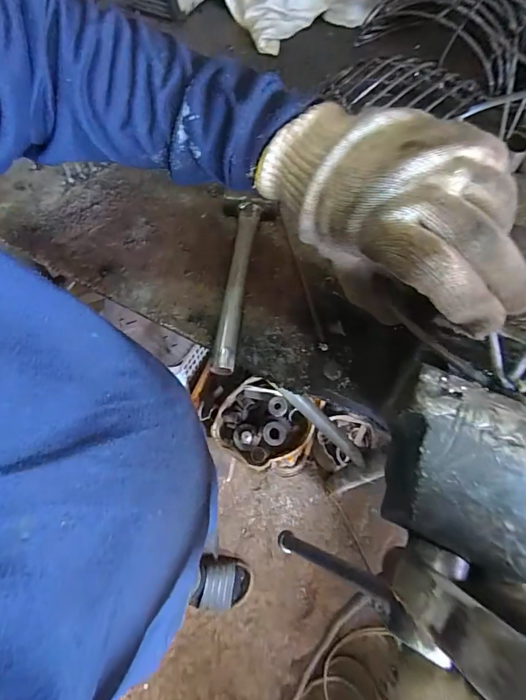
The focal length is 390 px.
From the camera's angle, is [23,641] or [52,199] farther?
[52,199]

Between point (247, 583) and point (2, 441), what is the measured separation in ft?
3.59

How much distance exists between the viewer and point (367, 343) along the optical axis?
405 mm

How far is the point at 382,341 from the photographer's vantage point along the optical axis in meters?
0.40

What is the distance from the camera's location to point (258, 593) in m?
1.14

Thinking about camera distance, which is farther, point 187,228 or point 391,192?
point 187,228

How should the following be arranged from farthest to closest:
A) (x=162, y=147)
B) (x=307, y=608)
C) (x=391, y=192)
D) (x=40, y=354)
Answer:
(x=307, y=608) → (x=162, y=147) → (x=40, y=354) → (x=391, y=192)

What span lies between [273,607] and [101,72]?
1.22m

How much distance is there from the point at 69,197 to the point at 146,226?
12.1cm

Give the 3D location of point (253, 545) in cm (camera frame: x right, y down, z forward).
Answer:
(-3.5, 51.5, 117.3)

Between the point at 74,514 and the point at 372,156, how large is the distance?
25.2cm

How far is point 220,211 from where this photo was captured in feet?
1.64

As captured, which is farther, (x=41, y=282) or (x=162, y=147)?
(x=162, y=147)

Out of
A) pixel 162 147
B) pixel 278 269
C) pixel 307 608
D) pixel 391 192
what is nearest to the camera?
pixel 391 192

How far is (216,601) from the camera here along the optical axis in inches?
42.79

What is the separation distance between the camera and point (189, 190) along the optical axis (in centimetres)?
51.6

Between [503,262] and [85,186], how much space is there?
514 millimetres

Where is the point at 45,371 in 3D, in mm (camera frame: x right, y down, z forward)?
(-121, 10, 213)

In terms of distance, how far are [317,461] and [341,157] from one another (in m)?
1.10

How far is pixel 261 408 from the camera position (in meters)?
1.13

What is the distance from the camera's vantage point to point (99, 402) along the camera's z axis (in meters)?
0.25

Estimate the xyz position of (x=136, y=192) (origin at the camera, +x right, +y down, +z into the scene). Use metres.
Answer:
(-0.176, -0.221, 0.508)

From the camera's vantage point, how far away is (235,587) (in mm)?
1151
